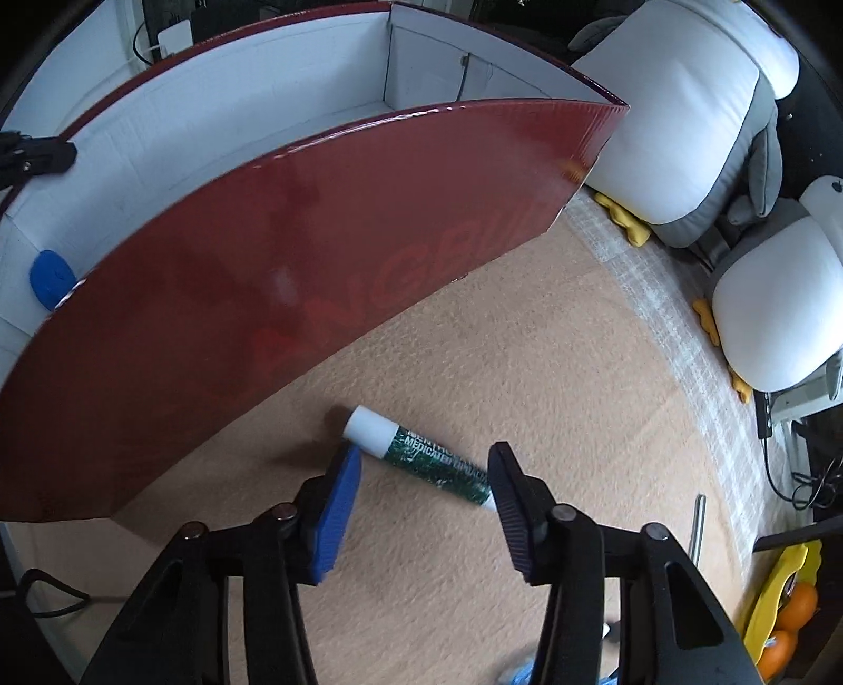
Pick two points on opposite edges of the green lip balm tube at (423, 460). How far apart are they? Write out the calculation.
Real size: about 1.5 cm
Endpoints: (416, 476), (433, 442)
Size in the image = sqrt((433 - 416)^2 + (476 - 442)^2) = 38 px
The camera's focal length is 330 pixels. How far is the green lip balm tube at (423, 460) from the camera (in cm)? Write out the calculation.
Distance = focal length * real size / size in the image = 330 * 1.5 / 38 = 13.0 cm
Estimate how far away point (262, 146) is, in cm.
17.5
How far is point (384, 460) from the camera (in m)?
0.130
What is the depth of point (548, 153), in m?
0.095
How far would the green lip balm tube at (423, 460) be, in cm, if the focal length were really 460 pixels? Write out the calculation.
Distance = focal length * real size / size in the image = 460 * 1.5 / 38 = 18.2 cm
